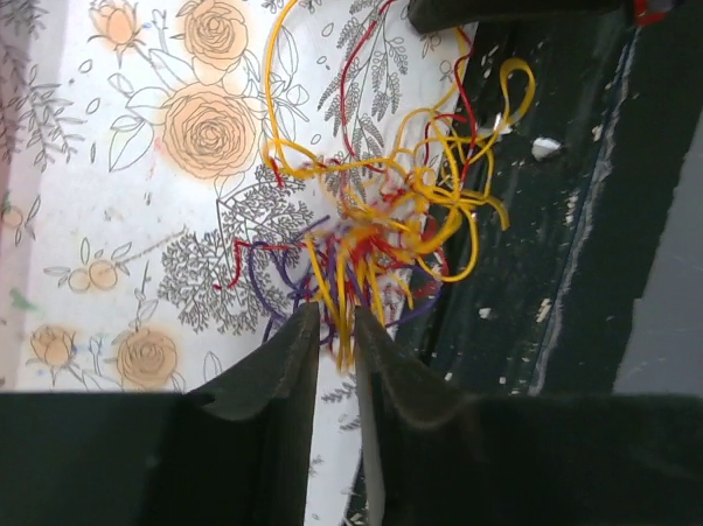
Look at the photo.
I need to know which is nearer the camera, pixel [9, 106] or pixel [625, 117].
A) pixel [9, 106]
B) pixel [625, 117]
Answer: A)
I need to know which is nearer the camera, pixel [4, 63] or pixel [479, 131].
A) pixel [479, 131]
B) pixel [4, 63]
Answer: B)
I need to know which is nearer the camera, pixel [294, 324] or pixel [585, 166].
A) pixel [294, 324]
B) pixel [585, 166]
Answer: A)
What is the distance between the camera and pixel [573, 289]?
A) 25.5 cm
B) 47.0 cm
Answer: A)
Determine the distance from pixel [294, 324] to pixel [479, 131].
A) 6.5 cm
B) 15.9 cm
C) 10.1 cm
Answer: B)
